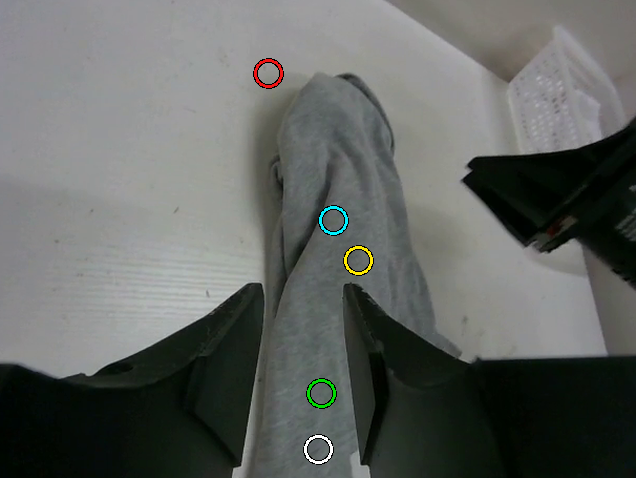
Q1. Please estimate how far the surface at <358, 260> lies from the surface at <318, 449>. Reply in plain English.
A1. The real-world distance between the surface at <358, 260> and the surface at <318, 449> is approximately 15.0cm.

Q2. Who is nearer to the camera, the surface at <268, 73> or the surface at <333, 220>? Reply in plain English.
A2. Comparing the surface at <268, 73> and the surface at <333, 220>, the smaller distance from the camera belongs to the surface at <333, 220>.

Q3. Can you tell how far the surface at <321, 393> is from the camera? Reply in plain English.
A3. The camera sees the surface at <321, 393> at a depth of 32.2cm.

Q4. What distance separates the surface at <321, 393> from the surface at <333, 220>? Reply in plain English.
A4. The real-world distance between the surface at <321, 393> and the surface at <333, 220> is approximately 13.8cm.

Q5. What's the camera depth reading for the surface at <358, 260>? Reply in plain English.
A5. The image puts the surface at <358, 260> at a depth of 33.3cm.

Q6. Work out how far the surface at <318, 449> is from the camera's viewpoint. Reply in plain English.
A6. The distance between the lens and the surface at <318, 449> is 30.9cm.

